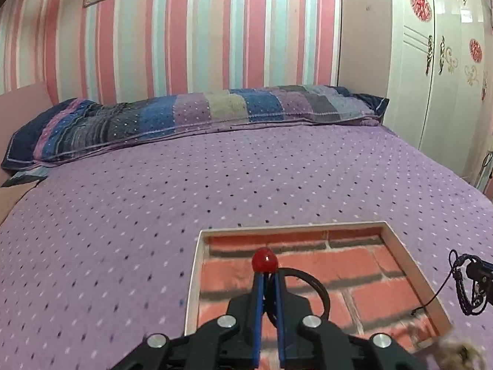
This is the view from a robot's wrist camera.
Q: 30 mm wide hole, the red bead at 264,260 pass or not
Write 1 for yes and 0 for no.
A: 1
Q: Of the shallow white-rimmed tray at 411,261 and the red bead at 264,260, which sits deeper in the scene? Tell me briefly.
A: Looks like the shallow white-rimmed tray.
